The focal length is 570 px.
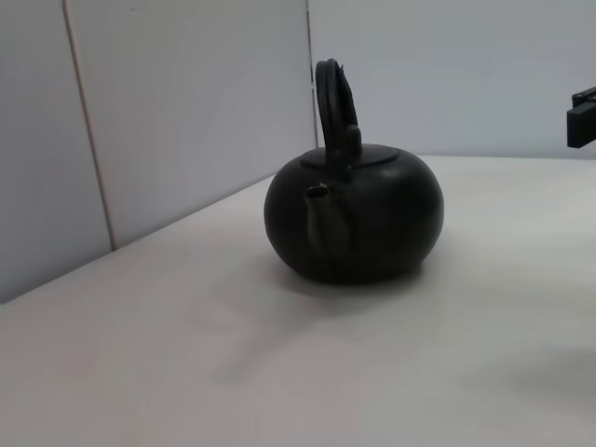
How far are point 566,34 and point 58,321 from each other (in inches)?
23.74

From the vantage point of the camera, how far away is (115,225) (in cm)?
53.3

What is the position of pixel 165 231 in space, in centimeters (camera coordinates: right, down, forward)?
(-12.7, 0.6, 56.9)

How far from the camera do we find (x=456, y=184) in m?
0.63

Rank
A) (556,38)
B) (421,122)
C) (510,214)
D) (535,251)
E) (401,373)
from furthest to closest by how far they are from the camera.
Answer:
(421,122), (556,38), (510,214), (535,251), (401,373)

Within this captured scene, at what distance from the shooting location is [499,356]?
309 mm

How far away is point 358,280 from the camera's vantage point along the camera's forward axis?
1.309ft

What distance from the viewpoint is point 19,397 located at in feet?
1.03

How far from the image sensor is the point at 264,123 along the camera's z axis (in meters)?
0.72

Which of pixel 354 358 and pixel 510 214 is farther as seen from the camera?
pixel 510 214

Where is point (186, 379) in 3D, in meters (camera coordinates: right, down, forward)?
(-0.058, 0.086, 0.317)

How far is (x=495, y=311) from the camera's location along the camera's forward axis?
355 mm

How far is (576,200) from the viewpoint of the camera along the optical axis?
539mm

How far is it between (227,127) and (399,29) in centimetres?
26.3

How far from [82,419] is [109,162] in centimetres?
28.2

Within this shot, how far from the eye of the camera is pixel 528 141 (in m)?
0.71

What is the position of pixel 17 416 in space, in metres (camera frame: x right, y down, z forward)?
(-0.143, 0.100, 0.299)

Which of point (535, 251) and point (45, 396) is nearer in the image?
point (45, 396)

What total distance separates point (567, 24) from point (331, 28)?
29.1 centimetres

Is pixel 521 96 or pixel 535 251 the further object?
pixel 521 96

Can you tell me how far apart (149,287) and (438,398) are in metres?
0.25

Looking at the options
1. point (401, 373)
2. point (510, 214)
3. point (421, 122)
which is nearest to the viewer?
point (401, 373)

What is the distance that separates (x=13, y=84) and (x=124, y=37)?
0.394 feet
